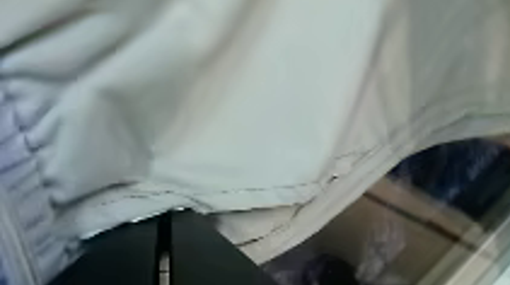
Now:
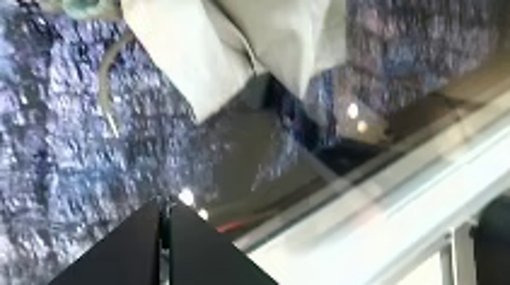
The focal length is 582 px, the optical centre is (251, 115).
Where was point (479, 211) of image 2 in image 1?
out of view
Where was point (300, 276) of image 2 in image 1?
out of view
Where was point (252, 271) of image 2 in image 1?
on the gripper
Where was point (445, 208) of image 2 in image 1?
out of view
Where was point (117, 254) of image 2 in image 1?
on the gripper
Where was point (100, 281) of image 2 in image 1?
on the gripper
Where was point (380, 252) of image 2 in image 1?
out of view
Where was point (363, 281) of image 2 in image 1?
out of view
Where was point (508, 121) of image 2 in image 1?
out of view
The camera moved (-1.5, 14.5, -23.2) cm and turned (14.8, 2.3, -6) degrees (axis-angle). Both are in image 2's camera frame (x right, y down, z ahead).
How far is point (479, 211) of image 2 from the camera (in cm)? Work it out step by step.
Match in image 1: out of view, so can't triangulate
Estimated depth ≈ 62.4 cm
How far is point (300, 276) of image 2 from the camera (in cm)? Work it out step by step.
Match in image 1: out of view, so can't triangulate
Estimated depth ≈ 48.6 cm
